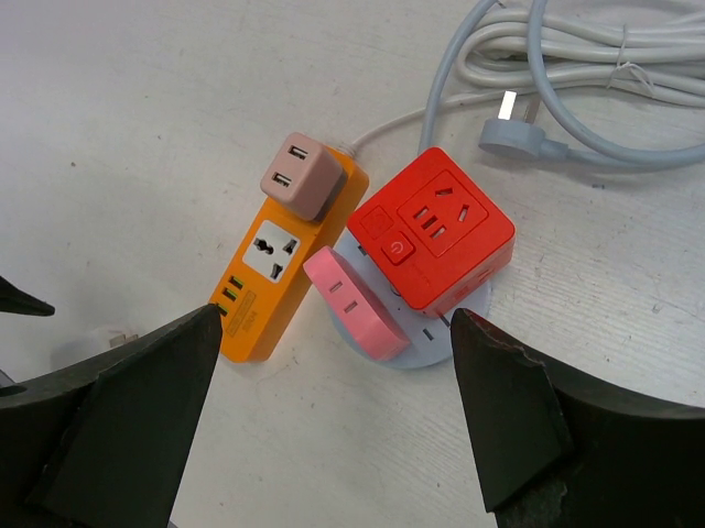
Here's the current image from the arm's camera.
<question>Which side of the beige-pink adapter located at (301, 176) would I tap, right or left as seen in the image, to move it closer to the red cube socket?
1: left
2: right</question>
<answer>1</answer>
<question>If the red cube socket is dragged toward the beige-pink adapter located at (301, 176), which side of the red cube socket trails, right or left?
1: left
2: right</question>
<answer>2</answer>
